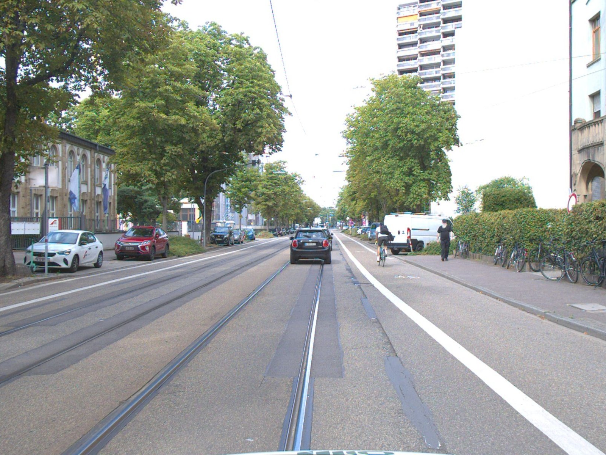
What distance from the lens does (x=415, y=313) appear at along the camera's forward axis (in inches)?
428

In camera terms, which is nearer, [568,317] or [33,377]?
[33,377]

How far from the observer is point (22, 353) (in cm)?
767

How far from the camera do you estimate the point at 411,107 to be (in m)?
44.5

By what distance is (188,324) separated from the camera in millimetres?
9792

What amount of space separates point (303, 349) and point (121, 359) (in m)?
2.23

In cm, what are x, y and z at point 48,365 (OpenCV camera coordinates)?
(-289, 149, 701)

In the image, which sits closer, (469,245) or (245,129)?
(469,245)

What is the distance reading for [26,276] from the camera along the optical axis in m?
19.4

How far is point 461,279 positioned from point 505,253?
556 cm

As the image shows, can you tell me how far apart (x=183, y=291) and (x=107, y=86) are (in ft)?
36.6

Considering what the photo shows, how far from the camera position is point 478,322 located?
32.2 feet

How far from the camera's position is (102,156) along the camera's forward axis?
53730mm

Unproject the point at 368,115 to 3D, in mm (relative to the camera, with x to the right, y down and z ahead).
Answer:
(6680, -10936, 62443)

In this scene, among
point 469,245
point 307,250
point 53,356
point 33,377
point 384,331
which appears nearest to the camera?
point 33,377

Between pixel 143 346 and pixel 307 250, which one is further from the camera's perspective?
pixel 307 250

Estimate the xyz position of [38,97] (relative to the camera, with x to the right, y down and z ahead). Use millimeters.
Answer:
(-7865, -3676, 18284)

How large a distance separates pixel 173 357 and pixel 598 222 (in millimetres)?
11287

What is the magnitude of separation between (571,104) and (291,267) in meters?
17.5

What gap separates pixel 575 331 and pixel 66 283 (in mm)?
14356

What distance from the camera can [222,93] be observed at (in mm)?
42567

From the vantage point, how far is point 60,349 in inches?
312

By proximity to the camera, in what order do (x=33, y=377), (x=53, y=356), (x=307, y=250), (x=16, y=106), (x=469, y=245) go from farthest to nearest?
(x=469, y=245), (x=307, y=250), (x=16, y=106), (x=53, y=356), (x=33, y=377)
